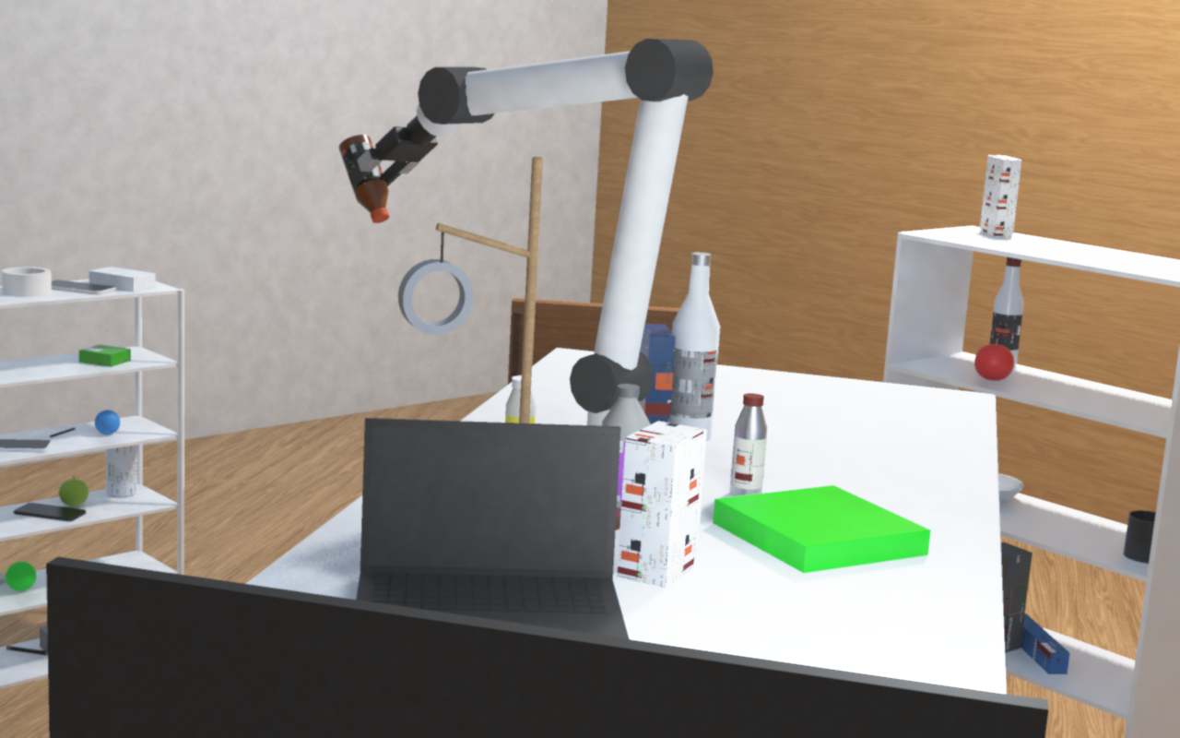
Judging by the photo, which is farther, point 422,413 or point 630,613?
point 422,413

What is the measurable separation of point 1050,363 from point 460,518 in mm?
3637

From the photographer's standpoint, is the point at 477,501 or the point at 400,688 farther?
the point at 477,501

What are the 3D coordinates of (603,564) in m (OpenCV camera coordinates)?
(0.016, 0.233, 1.932)

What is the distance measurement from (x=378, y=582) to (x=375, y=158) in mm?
972

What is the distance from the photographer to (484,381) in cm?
641.0

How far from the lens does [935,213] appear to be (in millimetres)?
5418

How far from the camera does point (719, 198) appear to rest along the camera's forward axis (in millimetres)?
6125

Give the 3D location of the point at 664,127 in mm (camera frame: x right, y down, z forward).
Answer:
(107, -346, 2321)

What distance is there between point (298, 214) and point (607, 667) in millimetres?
4495

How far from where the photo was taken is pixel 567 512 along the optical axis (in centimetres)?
192.0

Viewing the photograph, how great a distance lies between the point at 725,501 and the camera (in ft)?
7.164

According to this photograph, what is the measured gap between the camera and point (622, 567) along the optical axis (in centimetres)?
196.8

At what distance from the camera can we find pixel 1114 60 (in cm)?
488.6

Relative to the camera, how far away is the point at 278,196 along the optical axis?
559.6 cm

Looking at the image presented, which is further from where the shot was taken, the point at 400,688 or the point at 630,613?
the point at 630,613

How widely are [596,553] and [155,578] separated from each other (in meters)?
0.625

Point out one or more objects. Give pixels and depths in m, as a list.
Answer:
- bottle (371, 184): 2.695 m
